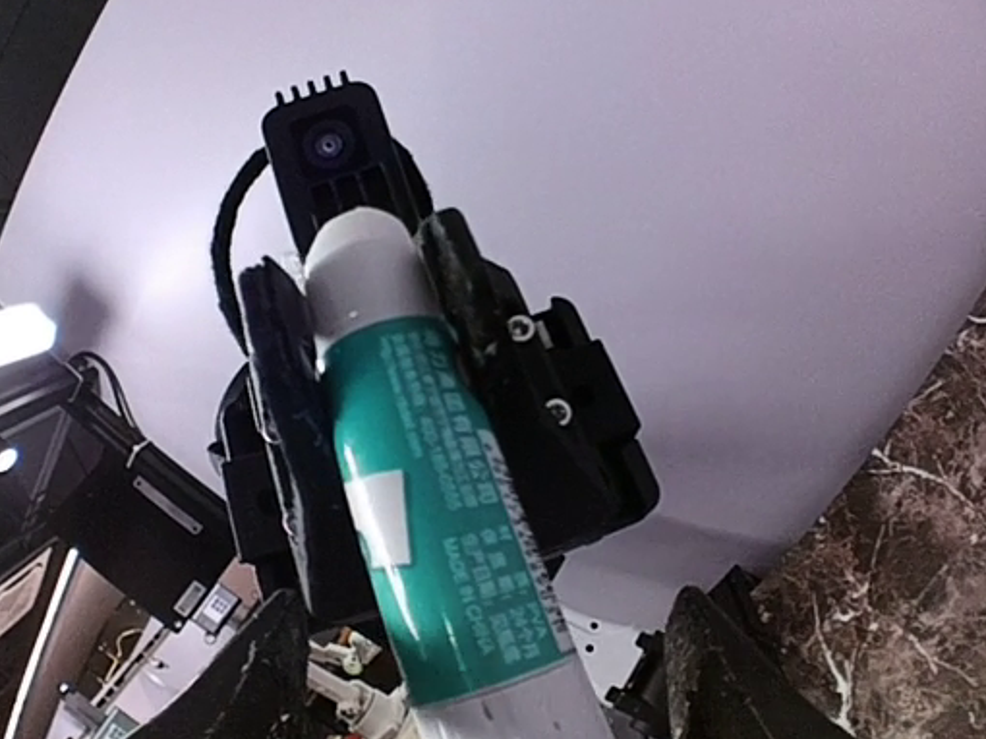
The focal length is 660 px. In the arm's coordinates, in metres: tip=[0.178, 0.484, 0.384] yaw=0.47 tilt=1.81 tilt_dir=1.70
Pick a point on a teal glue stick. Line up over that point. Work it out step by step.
Teal glue stick: pixel (492, 670)
Going straight down, the gripper lands at: (487, 622)
Error right in the image ≈ 0.005 m
Error up in the image ≈ -0.023 m
Image right, in the arm's axes = (cos(yaw), sin(yaw)) = (cos(0.47), sin(0.47)) = (0.892, 0.453)
Image up, in the arm's axes = (-sin(yaw), cos(yaw)) = (-0.453, 0.892)
Move = error right · image right + error up · image up = 0.005 · (0.892, 0.453) + (-0.023) · (-0.453, 0.892) = (0.015, -0.018) m
Goal = tip + move = (0.178, 0.484) + (0.015, -0.018) = (0.193, 0.466) m
Distance to move = √(0.015² + (-0.018)²) = 0.023 m
Lined up already (within 0.02 m)? 0.023 ≥ 0.02, so no
